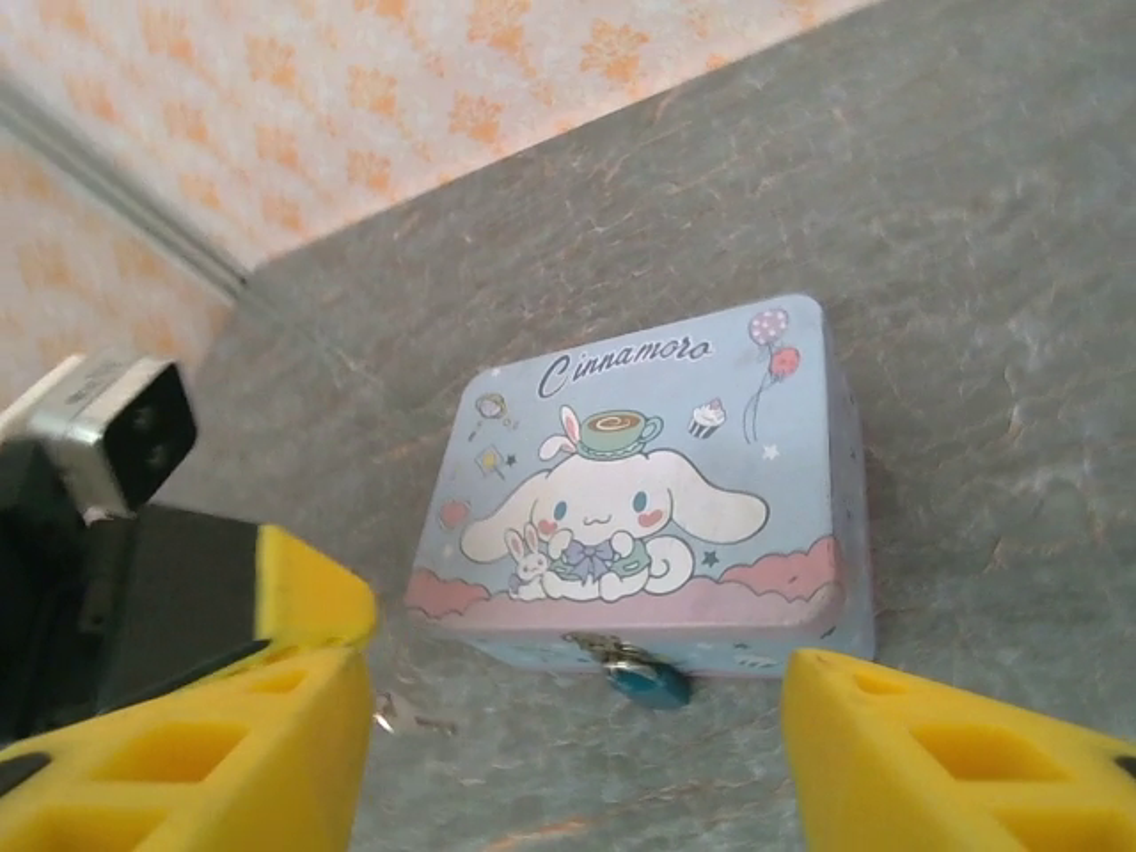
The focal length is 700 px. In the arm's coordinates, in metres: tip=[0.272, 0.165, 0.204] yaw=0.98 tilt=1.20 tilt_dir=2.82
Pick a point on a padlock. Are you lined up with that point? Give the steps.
Padlock: pixel (648, 678)
Where the gripper would land if lowered straight down: (908, 840)
Offset right in the picture ≈ -0.073 m
Offset up in the picture ≈ 0.056 m
Picture right, in the arm's axes = (cos(yaw), sin(yaw)) = (cos(0.98), sin(0.98)) = (0.557, 0.830)
Picture up, in the arm's axes = (-sin(yaw), cos(yaw)) = (-0.830, 0.557)
Move = offset right * picture right + offset up * picture up = -0.073 * (0.557, 0.830) + 0.056 * (-0.830, 0.557) = (-0.087, -0.029) m
New position = tip + move = (0.272, 0.165) + (-0.087, -0.029) = (0.185, 0.136) m
Length of the move = sqrt((-0.087)^2 + (-0.029)^2) = 0.092 m
Lined up (within 0.02 m)? 0.092 >= 0.02, so no
